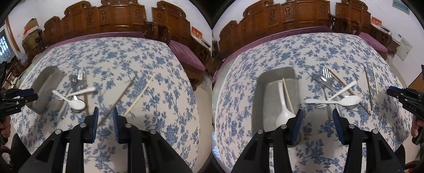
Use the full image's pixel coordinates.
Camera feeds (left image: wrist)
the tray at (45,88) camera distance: 9 inches.
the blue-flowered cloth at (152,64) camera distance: 11 inches.
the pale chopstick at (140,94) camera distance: 9 inches.
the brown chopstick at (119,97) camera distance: 9 inches.
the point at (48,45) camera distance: 54 inches.
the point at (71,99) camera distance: 10 inches.
